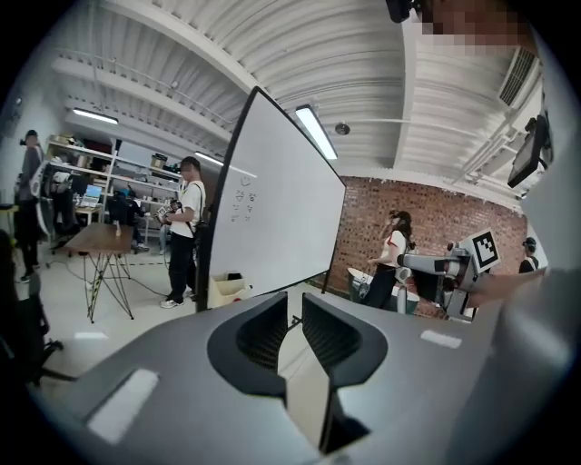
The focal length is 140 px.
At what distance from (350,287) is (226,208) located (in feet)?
6.863

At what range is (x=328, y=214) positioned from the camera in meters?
1.065

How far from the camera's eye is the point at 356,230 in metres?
2.475

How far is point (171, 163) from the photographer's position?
10.821ft

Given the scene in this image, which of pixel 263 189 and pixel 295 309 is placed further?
pixel 295 309

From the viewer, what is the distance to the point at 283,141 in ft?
1.812

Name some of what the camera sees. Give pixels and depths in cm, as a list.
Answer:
- whiteboard (272, 209): 58.2 cm

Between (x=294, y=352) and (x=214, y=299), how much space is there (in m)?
1.374

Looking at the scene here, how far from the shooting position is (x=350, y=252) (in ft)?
8.161

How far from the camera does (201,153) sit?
2.819 metres

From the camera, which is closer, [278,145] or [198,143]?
[278,145]

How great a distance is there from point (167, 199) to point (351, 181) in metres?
4.479

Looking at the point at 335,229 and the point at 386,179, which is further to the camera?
the point at 386,179

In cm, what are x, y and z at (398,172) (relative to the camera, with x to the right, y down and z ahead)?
(200.6, -106.3, 211.8)

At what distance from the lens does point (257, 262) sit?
1.854ft

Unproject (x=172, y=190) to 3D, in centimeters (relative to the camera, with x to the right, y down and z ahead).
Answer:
(-321.8, -100.9, 289.1)

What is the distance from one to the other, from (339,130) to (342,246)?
198.1 cm

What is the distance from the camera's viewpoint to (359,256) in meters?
2.395
